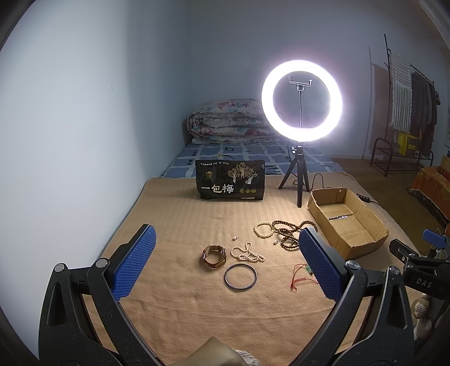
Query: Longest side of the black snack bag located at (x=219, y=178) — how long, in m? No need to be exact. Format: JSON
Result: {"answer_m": 0.23}
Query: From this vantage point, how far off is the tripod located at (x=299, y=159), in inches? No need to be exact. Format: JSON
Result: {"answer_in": 22}
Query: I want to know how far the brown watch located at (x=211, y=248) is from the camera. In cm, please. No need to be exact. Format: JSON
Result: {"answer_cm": 40}
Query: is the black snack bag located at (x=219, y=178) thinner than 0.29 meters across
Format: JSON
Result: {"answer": true}
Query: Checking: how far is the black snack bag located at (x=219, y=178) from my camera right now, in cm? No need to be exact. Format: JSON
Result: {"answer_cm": 59}
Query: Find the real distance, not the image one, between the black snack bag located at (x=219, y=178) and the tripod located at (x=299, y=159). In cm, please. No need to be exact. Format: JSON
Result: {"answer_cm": 28}
